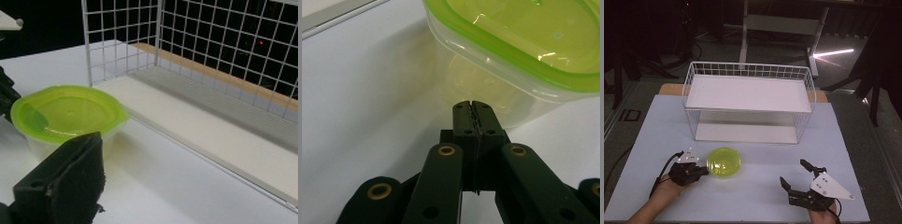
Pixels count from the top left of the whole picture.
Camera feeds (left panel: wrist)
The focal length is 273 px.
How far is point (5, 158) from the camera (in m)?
0.298
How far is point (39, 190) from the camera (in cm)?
6.1
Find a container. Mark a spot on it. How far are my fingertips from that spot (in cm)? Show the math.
Where the fingertips would meet: pixel (201, 157), depth ~ 11.2 cm
Container: pixel (68, 118), depth ~ 30.5 cm
Forward = object depth - fingertip depth = 30.5 - 11.2 = 19.3 cm
Right of the fingertips ~ -13.4 cm
Down from the fingertips ~ -2.9 cm
Total distance = sqrt(forward**2 + right**2 + down**2) = sqrt(19.3**2 + (-13.4)**2 + (-2.9)**2) = 23.7 cm
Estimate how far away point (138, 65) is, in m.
0.557
